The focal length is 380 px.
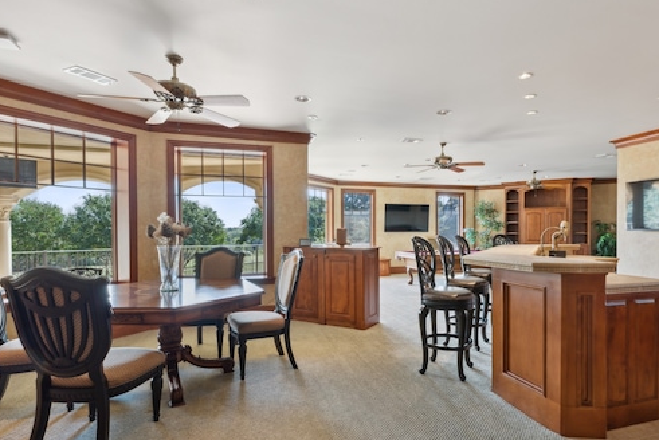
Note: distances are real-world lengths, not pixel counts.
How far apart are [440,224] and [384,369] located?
865cm

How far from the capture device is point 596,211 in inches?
378

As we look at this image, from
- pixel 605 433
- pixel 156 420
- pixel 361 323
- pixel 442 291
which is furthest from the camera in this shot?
pixel 361 323

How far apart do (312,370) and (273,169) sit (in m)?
3.04

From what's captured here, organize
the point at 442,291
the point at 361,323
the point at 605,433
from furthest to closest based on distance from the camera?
the point at 361,323 > the point at 442,291 > the point at 605,433

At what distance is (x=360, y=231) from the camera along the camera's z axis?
10744 mm

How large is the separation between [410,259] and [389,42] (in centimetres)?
712

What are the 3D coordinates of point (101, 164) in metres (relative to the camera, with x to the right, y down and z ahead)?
(-2.71, -0.65, 4.79)

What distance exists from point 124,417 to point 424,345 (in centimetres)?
219

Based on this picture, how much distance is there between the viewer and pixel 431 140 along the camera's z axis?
5683 mm

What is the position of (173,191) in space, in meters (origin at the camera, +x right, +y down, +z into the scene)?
(-2.01, -0.36, 5.11)

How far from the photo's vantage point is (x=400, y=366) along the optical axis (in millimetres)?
3232

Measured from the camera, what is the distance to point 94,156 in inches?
186

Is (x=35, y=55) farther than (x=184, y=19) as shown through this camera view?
Yes

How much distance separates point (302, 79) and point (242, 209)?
2.58 metres

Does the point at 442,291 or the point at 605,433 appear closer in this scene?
the point at 605,433

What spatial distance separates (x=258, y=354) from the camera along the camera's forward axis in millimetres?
3671

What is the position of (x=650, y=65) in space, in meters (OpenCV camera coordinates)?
(2.60, -1.25, 2.88)

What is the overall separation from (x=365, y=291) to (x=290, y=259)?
154cm

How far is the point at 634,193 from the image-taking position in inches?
198

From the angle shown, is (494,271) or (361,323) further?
(361,323)

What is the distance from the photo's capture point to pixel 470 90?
363 cm

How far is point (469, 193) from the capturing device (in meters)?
11.3
